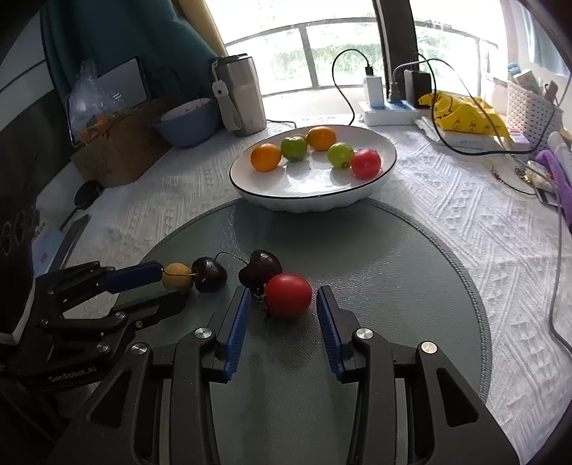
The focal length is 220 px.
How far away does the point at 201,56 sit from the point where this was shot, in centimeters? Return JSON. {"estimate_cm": 30.1}
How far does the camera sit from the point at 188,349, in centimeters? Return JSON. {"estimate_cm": 6.6}
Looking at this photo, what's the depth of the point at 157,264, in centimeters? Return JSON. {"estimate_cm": 16.5}
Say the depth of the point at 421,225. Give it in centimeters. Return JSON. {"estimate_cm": 15.5}
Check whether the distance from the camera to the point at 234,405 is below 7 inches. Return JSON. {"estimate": true}
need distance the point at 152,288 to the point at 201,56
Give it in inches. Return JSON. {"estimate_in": 16.4}
